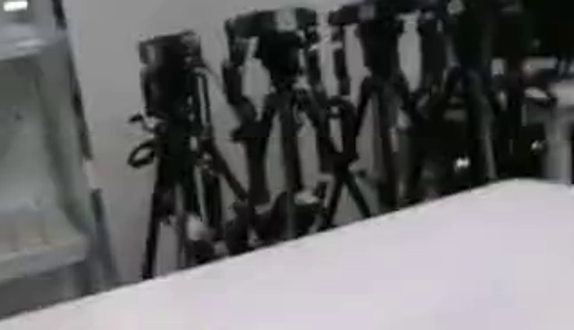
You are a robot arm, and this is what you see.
Input: How far is the surface at column 351, row 103 located from the surface at column 369, row 201?
Output: 1.0 ft
Input: Is the surface at column 242, row 233 in excess of 7 ft from the lens? Return a boolean.
Output: false
Input: Can you tell how far the surface at column 351, row 103 is from the camera?
Output: 5.1 ft
Input: What depth does the camera see the surface at column 249, row 213 at?
Output: 4.2 ft
Input: The surface at column 157, row 314 — depth?
Output: 1.7 ft
Input: Please tell me whether the surface at column 190, row 67 or the surface at column 369, row 201 is farther from the camera.
Output: the surface at column 369, row 201
